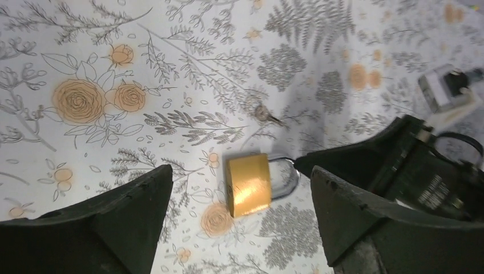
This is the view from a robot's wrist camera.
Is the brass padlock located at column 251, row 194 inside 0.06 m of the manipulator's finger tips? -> Nope
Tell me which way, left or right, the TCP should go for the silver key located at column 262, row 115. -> right
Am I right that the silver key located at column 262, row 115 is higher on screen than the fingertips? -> Yep
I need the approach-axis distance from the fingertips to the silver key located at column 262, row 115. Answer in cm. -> 13.3
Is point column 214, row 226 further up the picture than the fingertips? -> Nope
